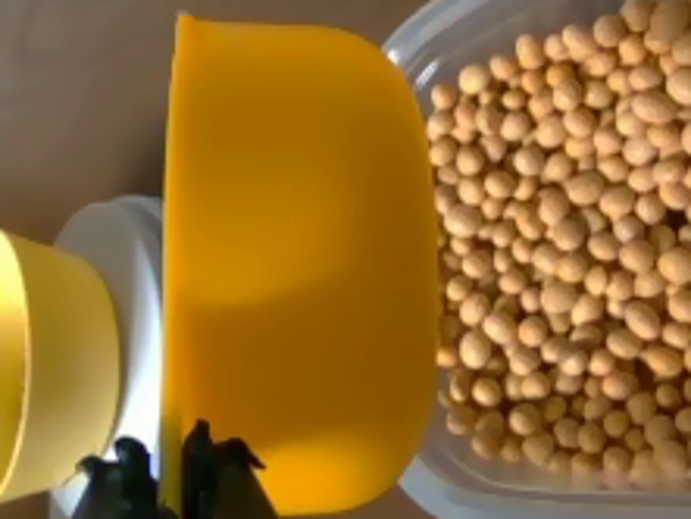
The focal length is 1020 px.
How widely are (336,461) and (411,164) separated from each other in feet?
0.117

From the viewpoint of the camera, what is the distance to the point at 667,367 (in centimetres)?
22.0

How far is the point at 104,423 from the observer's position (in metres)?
0.405

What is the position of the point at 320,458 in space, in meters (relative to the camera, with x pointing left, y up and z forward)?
(0.003, -0.022, 0.115)

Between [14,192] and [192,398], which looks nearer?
[192,398]

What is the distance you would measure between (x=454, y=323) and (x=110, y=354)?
20.2 centimetres

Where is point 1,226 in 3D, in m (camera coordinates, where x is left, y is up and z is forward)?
(0.228, 0.021, 0.648)

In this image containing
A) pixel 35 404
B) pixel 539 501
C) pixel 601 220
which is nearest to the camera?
pixel 539 501

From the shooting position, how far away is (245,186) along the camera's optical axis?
11.2 centimetres

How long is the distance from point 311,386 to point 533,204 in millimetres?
135

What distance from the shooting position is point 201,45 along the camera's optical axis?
0.120 m

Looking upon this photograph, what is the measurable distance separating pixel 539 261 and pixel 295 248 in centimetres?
13.0

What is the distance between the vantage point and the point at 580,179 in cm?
23.0

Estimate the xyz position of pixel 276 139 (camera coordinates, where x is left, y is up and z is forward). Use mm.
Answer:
(8, 14, 116)

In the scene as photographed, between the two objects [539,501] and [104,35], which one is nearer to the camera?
[539,501]

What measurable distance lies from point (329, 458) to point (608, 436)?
0.122 metres

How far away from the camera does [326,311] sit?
114 mm

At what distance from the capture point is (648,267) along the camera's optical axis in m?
0.223

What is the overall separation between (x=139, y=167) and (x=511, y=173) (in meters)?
0.295

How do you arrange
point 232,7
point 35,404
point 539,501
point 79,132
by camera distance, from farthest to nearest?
1. point 79,132
2. point 232,7
3. point 35,404
4. point 539,501

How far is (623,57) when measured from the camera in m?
0.221

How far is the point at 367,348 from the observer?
117 mm

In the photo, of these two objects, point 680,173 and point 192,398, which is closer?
point 192,398
